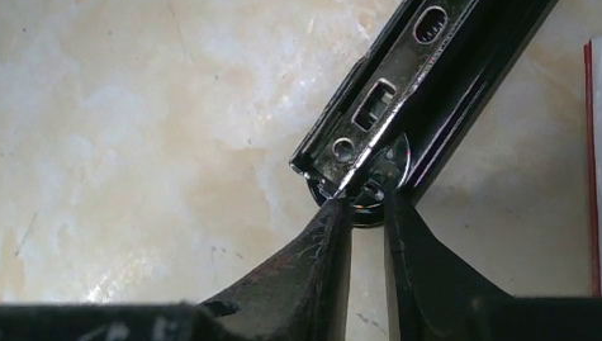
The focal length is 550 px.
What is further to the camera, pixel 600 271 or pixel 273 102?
pixel 273 102

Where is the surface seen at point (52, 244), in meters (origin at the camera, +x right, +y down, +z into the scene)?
(-0.093, 0.027, 0.227)

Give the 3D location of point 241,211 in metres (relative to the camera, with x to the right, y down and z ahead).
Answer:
(-0.019, 0.013, 0.186)

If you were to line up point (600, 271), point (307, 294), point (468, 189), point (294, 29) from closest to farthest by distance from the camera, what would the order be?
point (307, 294), point (600, 271), point (468, 189), point (294, 29)

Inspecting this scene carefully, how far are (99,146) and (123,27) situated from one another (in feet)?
0.147

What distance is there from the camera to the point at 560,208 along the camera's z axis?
5.46 inches

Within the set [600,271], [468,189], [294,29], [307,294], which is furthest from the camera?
[294,29]

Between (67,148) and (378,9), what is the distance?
5.22 inches

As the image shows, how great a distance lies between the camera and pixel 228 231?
0.618 feet

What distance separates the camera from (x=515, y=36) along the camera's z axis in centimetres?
13.5

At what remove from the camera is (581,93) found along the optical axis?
0.444 feet

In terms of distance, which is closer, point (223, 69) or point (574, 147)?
point (574, 147)

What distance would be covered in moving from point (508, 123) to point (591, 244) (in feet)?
0.126

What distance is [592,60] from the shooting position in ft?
0.404

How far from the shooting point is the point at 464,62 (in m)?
0.132

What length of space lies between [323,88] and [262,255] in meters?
0.057

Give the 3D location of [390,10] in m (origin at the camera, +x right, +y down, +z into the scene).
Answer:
(0.027, -0.048, 0.160)

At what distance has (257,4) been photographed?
0.182 metres

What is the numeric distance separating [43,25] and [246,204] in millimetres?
117

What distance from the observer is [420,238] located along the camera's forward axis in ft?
0.345

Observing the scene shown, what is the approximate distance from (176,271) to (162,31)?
8.4cm

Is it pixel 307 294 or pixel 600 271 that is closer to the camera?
pixel 307 294

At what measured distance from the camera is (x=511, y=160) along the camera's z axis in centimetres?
14.4
